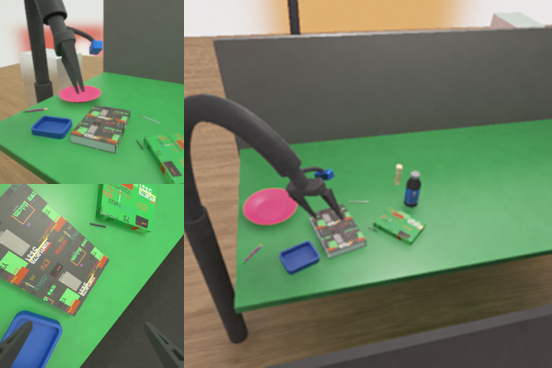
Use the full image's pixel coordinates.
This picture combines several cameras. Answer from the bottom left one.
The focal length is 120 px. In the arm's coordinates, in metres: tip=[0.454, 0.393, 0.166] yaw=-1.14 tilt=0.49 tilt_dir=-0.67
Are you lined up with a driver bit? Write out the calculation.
Driver bit: pixel (97, 225)
Where the gripper would land: (62, 296)
Offset right in the image ≈ 0.080 m
Offset up in the image ≈ 0.137 m
Image right, in the arm's axes = (cos(yaw), sin(yaw)) = (cos(-1.14), sin(-1.14)) = (0.418, -0.909)
Image up, in the arm's axes = (-sin(yaw), cos(yaw)) = (0.909, 0.418)
Move = offset right * image right + offset up * image up = 0.080 * (0.418, -0.909) + 0.137 * (0.909, 0.418) = (0.158, -0.015) m
Target = tip + move = (0.454, 0.393) + (0.158, -0.015) = (0.612, 0.378) m
Distance to move = sqrt(0.158^2 + (-0.015)^2) = 0.159 m
Lined up (within 0.02 m)? 0.159 >= 0.02, so no
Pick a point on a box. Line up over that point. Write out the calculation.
Box: pixel (127, 205)
Where the gripper would land: (62, 296)
Offset right in the image ≈ 0.141 m
Offset up in the image ≈ 0.182 m
Image right, in the arm's axes = (cos(yaw), sin(yaw)) = (cos(-1.14), sin(-1.14)) = (0.418, -0.909)
Image up, in the arm's axes = (-sin(yaw), cos(yaw)) = (0.909, 0.418)
Move = offset right * image right + offset up * image up = 0.141 * (0.418, -0.909) + 0.182 * (0.909, 0.418) = (0.224, -0.052) m
Target = tip + move = (0.454, 0.393) + (0.224, -0.052) = (0.678, 0.341) m
Distance to move = sqrt(0.224^2 + (-0.052)^2) = 0.230 m
Lined up before the move (within 0.02 m)? 0.230 >= 0.02, so no
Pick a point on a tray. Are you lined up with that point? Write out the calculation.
Tray: pixel (36, 340)
Where the gripper would land: (62, 296)
Offset right in the image ≈ -0.041 m
Offset up in the image ≈ -0.081 m
Image right, in the arm's axes = (cos(yaw), sin(yaw)) = (cos(-1.14), sin(-1.14)) = (0.418, -0.909)
Image up, in the arm's axes = (-sin(yaw), cos(yaw)) = (0.909, 0.418)
Move = offset right * image right + offset up * image up = -0.041 * (0.418, -0.909) + (-0.081) * (0.909, 0.418) = (-0.091, 0.003) m
Target = tip + move = (0.454, 0.393) + (-0.091, 0.003) = (0.363, 0.396) m
Distance to move = sqrt((-0.091)^2 + 0.003^2) = 0.091 m
Lined up (within 0.02 m)? 0.091 >= 0.02, so no
